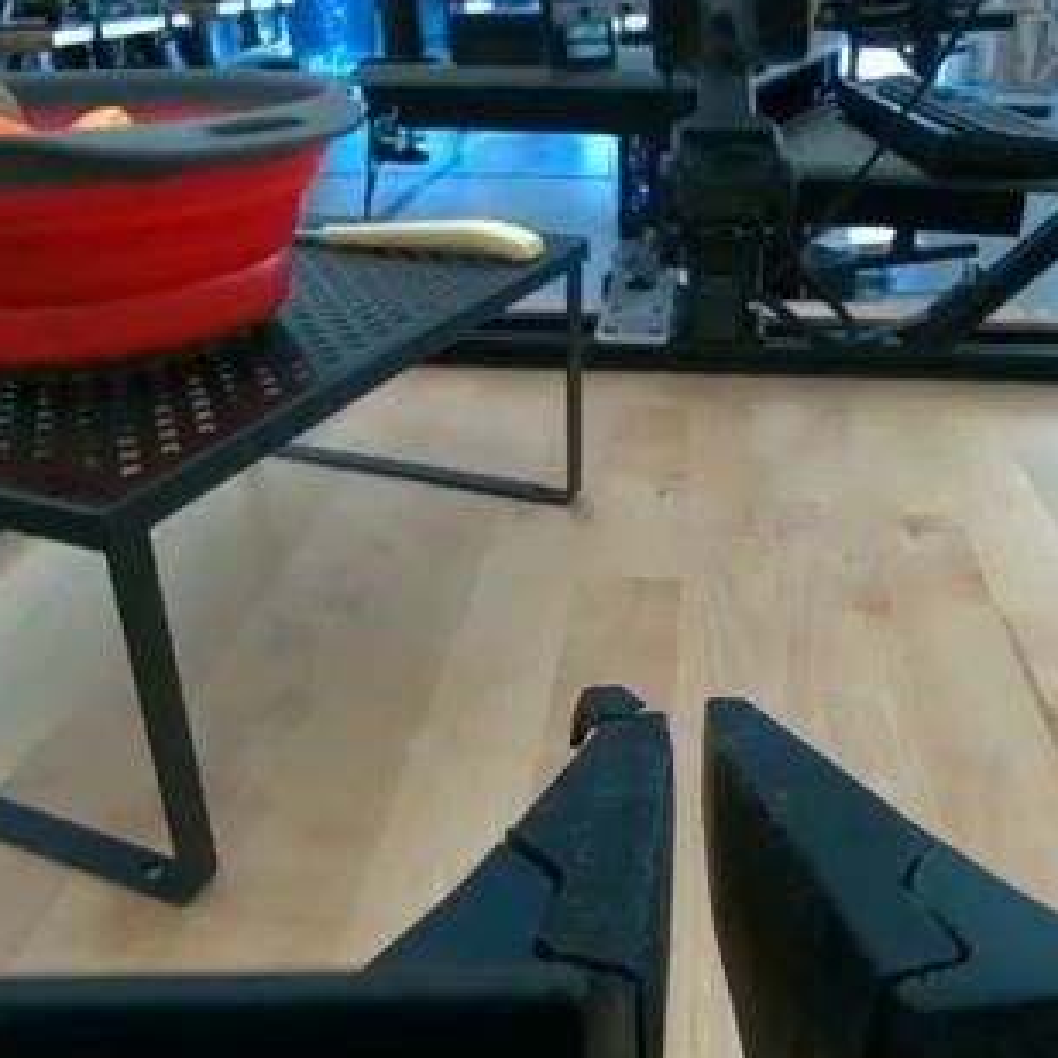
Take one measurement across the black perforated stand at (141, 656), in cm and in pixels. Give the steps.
True size: about 17.0 cm
Edges: (93, 372), (183, 897)
Size in the image = sqrt((183 - 93)^2 + (897 - 372)^2) = 533 px
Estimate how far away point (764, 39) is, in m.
0.516
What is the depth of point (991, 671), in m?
0.449
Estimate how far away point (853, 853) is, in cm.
7.3
